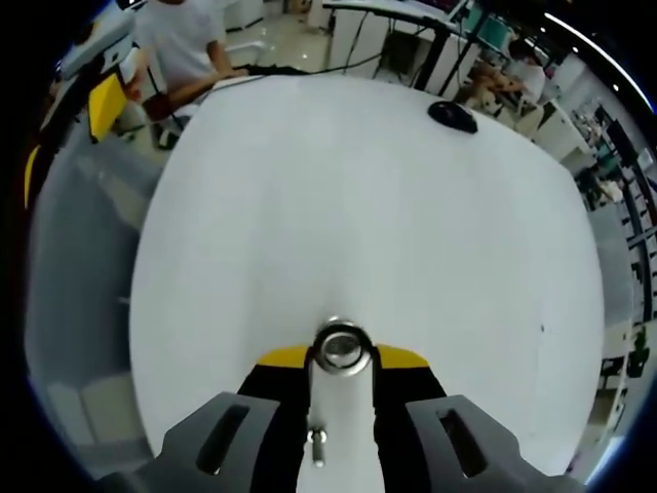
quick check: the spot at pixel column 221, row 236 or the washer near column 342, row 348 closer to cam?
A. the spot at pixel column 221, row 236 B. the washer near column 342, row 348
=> B
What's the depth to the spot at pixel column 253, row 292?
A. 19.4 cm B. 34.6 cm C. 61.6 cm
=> A
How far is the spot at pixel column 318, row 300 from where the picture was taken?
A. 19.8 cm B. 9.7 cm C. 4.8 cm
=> A
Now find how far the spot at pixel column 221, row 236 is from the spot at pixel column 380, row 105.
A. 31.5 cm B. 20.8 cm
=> A
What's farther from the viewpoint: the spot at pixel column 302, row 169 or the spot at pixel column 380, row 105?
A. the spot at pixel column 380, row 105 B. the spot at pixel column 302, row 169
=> A
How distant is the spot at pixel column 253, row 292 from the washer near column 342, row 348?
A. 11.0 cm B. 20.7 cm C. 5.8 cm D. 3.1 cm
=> A
